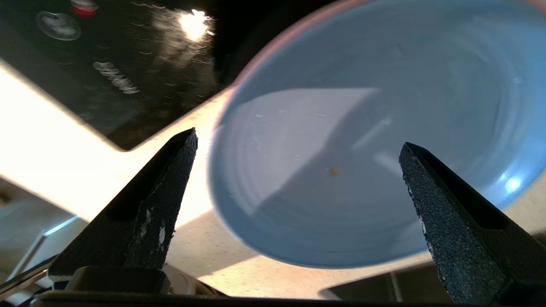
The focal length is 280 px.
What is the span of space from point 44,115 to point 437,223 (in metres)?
0.211

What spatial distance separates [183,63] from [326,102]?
0.260ft

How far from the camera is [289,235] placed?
22.0 cm

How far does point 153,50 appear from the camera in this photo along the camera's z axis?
0.140 metres

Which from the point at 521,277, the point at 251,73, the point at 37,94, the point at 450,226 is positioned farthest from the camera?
the point at 37,94

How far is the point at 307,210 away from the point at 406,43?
0.134m

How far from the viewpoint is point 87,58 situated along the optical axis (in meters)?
0.141

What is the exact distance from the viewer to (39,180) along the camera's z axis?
8.11 inches

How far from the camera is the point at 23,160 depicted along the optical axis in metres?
0.191

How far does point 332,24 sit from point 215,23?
5.6 centimetres

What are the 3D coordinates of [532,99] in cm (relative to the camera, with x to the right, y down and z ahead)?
(13.8, -3.0, 14.8)

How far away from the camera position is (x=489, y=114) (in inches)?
6.43

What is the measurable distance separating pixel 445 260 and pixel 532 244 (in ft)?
0.078

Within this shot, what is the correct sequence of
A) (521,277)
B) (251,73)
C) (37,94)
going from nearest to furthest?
(521,277), (251,73), (37,94)

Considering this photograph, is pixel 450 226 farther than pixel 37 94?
No

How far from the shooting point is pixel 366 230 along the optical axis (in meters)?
0.231

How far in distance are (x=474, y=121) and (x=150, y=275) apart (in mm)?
188

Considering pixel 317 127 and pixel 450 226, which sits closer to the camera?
pixel 450 226

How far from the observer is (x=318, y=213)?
220 millimetres

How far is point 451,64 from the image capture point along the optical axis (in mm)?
141

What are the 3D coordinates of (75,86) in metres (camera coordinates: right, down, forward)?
(-0.109, -0.038, 0.152)

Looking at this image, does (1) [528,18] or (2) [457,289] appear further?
(1) [528,18]

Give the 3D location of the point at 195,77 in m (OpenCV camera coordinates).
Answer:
(-0.043, -0.042, 0.151)
